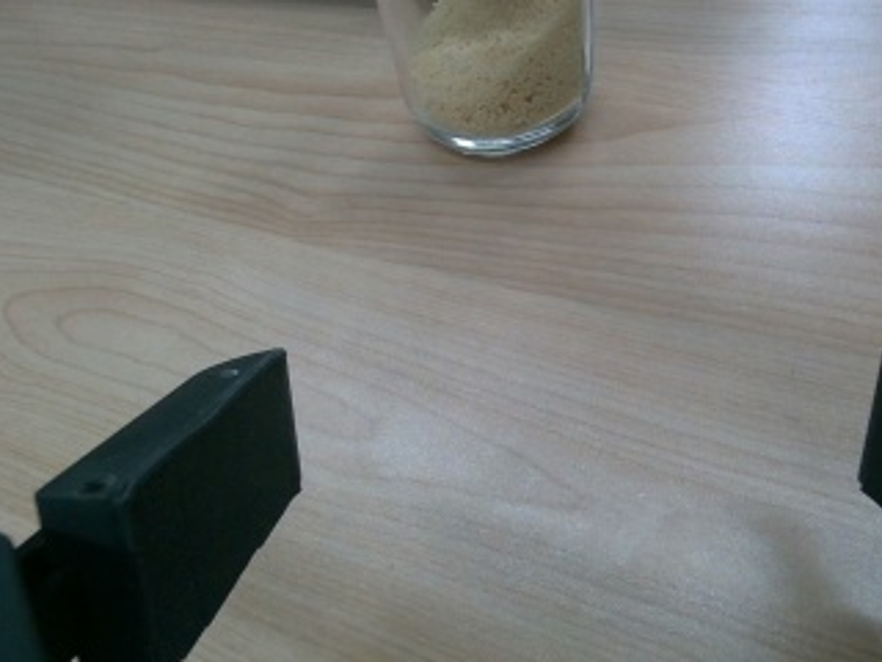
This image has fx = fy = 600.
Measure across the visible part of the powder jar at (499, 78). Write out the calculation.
Real size ≈ 5.5 cm
Endpoints: (401, 78), (588, 78)
Size in the image = 588 - 401 = 187 px
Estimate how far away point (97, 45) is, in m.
0.265
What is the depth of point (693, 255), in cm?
15.7
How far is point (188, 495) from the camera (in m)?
0.065
